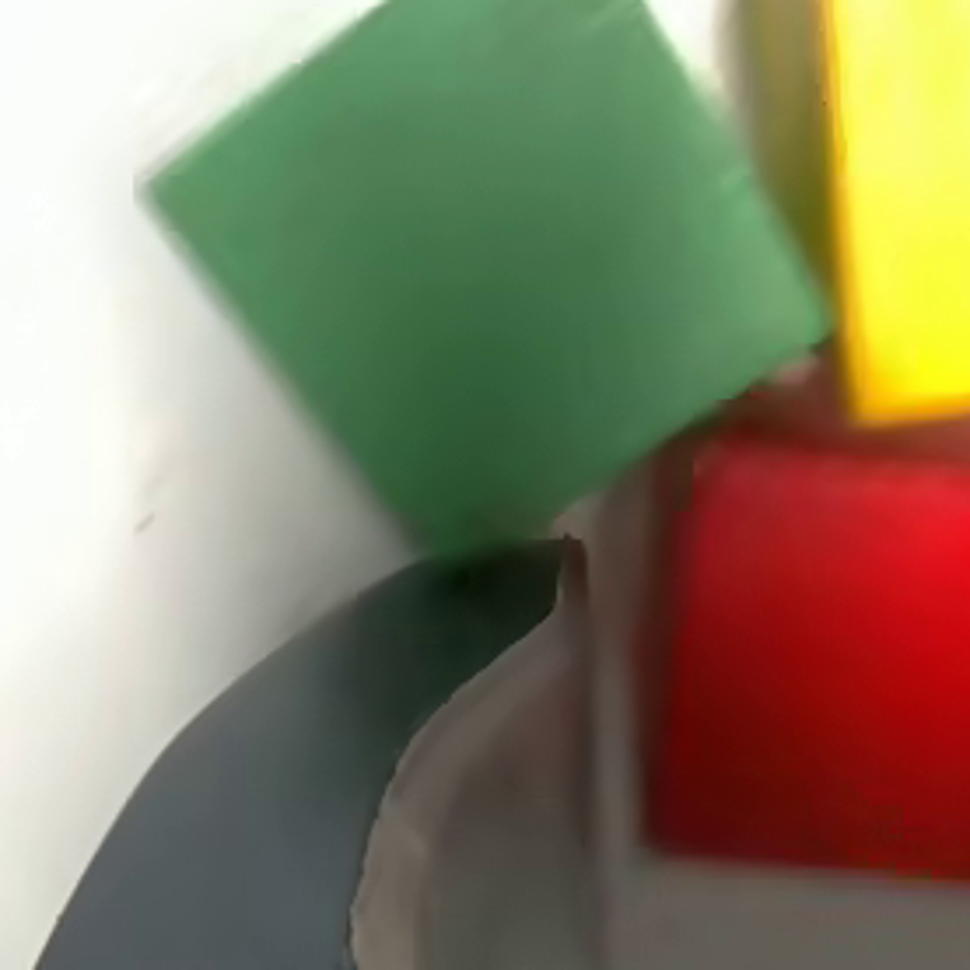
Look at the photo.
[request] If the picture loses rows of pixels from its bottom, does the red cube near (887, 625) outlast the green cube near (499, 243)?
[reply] No
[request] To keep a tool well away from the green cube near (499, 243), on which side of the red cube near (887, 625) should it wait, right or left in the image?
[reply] Right
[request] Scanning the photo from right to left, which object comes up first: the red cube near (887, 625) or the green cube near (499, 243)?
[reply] The red cube
